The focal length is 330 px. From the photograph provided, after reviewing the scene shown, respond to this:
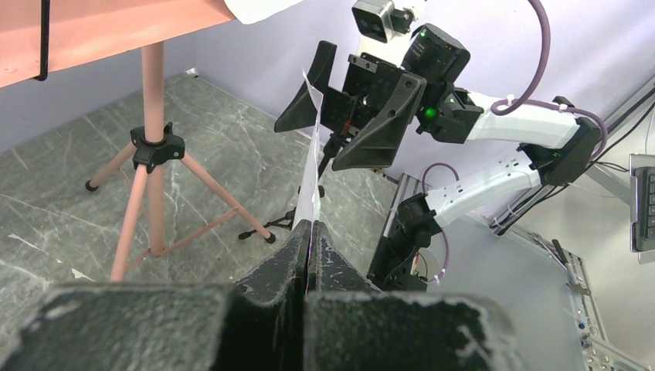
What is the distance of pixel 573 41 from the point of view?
0.668 m

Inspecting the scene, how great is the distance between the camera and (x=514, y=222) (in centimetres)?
97.5

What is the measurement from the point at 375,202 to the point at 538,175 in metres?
0.375

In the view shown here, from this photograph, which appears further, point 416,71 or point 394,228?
point 394,228

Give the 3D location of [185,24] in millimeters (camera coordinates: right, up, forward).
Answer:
(-99, 115, 233)

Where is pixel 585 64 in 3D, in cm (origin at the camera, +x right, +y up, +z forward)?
(53.6, 25.4, 68.2)

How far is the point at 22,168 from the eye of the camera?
0.592 meters

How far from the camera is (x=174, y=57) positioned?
0.922 m

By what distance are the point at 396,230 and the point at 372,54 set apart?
1.450 feet

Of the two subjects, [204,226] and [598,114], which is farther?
[598,114]

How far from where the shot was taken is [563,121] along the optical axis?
503 millimetres

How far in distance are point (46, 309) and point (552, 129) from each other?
0.613 m

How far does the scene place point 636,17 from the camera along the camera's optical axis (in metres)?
0.617

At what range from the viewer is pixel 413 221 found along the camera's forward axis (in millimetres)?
645

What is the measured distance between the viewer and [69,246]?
20.80 inches

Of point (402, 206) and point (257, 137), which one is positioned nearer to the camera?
point (402, 206)

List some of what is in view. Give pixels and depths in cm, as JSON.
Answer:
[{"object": "perforated metal rail", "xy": [582, 311], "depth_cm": 81.6}]

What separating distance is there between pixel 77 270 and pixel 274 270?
57.0 centimetres
